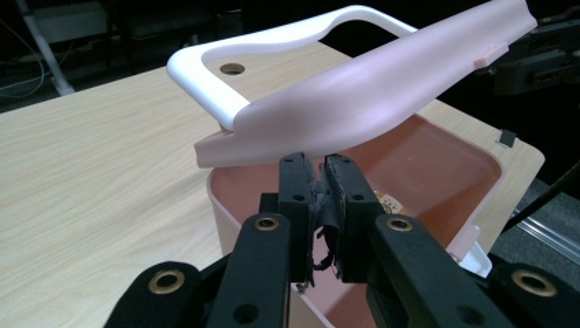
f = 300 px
The surface at (518, 216) appears at a camera distance of 19 inches.
The real-world distance between the surface at (381, 19) and the surface at (96, 28) is approximately 66 inches.
From the lens, the surface at (381, 19) is about 11 inches away.
The camera sees the surface at (364, 94) at a depth of 3 inches.
